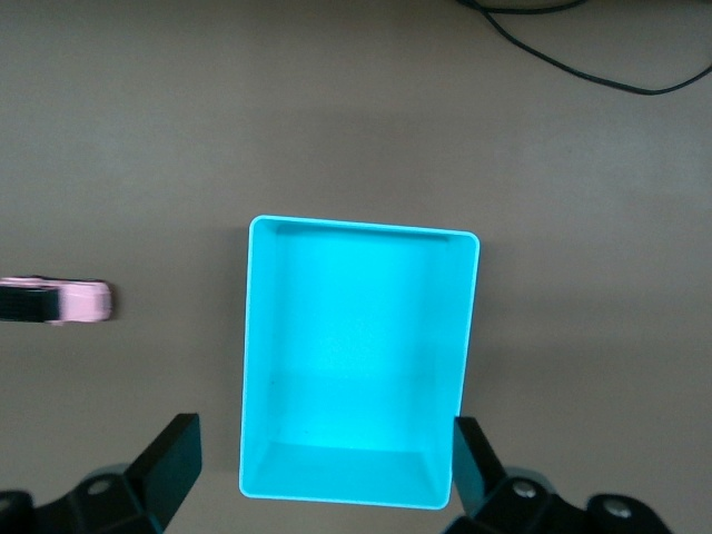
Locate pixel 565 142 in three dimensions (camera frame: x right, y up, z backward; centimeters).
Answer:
(23.5, 14.3, -48.7)

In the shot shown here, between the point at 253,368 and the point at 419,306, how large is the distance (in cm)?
20.2

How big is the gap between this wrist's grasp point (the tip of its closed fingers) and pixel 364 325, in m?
0.352

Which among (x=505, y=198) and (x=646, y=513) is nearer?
(x=646, y=513)

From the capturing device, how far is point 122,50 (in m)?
0.476

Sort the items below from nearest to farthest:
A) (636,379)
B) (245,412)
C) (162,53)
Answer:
(245,412) → (162,53) → (636,379)

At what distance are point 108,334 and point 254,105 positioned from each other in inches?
12.77

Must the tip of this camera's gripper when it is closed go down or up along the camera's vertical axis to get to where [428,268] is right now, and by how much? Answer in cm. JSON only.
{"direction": "up", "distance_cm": 6.0}

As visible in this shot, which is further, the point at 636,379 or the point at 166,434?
the point at 636,379

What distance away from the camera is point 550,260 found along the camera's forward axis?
0.504m

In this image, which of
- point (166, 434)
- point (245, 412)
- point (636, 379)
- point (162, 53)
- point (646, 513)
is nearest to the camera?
point (646, 513)

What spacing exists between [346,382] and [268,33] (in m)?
0.411

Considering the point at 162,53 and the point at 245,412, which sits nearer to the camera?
the point at 245,412

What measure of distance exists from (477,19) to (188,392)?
1.807 ft

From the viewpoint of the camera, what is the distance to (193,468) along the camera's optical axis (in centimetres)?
14.4

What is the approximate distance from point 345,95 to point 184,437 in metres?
0.427

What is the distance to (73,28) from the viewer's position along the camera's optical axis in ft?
1.552

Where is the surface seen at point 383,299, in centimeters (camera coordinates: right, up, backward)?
(2.9, -3.7, -51.0)

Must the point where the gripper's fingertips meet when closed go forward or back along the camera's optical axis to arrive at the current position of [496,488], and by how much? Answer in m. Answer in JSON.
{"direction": "back", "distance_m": 0.056}

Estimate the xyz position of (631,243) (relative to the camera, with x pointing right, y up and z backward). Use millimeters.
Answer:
(320, 30, -501)

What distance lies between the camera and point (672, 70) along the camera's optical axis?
0.478 m

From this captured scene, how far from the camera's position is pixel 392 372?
524mm

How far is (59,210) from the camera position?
49.7 centimetres

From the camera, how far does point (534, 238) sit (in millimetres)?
501

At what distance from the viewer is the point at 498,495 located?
0.338 ft

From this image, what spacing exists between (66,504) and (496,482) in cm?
10.6

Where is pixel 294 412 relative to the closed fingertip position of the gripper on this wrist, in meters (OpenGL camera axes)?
(-0.069, -0.117, -0.367)
